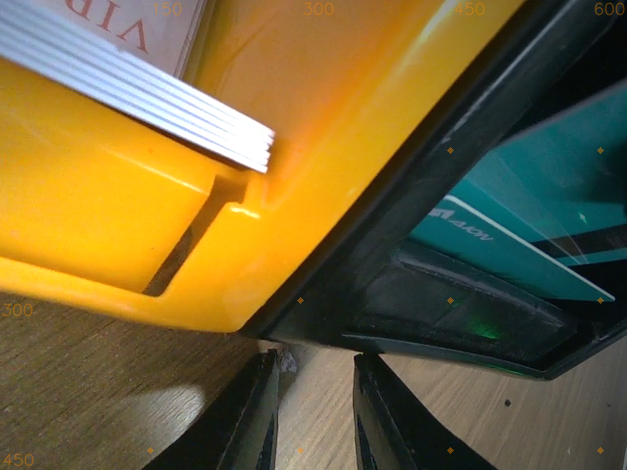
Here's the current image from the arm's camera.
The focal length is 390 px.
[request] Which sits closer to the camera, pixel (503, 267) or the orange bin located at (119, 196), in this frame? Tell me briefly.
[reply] The orange bin located at (119, 196), I think.
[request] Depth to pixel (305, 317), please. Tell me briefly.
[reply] Looks like 6.0 centimeters.
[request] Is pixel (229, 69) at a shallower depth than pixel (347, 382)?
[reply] Yes.
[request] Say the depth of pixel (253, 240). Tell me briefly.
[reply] 4.7 centimeters or so.
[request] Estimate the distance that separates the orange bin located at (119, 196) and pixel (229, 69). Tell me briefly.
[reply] They're about 3.6 centimeters apart.
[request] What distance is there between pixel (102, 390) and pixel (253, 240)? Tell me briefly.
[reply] Estimated: 5.3 centimeters.
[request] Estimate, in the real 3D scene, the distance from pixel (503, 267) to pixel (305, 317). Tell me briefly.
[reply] Straight line: 4.8 centimeters.
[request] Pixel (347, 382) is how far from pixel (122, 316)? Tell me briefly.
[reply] My estimate is 8.0 centimeters.
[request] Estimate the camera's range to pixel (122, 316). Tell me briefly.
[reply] I'd say 5.1 centimeters.
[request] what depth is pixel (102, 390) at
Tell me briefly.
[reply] 7.5 centimeters or so.
